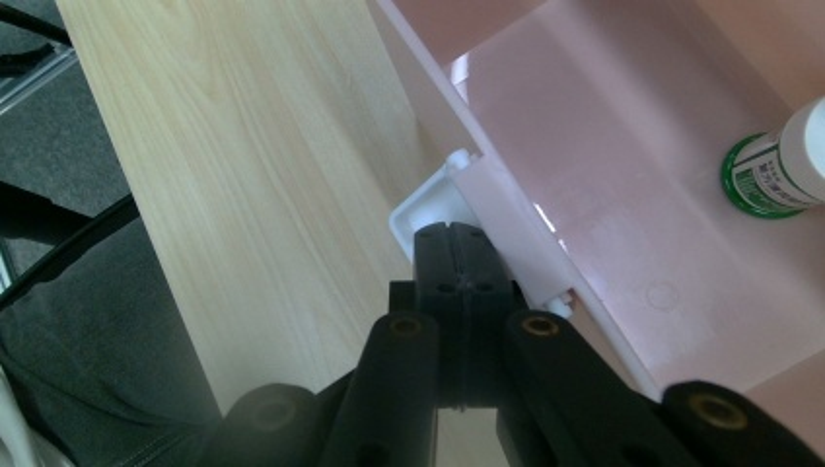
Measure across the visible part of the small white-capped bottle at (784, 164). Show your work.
True size ~ 3.3 cm
Edges: (768, 133), (806, 208)
Apparent size = sqrt((806 - 768)**2 + (208 - 133)**2) = 84 px
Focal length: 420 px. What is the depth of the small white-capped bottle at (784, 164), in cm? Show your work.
Depth = focal length * true size / apparent size = 420 * 3.3 / 84 = 16.5 cm
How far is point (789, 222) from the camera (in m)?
0.187
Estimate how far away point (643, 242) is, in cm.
19.7
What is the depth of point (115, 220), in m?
0.418
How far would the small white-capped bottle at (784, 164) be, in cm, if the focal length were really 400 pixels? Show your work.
Depth = focal length * true size / apparent size = 400 * 3.3 / 84 = 15.7 cm
